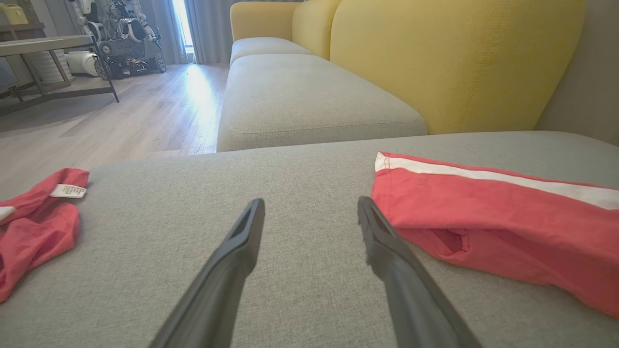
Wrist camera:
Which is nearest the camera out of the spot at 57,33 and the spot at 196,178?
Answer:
the spot at 196,178
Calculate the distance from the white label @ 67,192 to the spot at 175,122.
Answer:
1.37 m
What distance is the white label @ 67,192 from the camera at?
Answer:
0.27 m
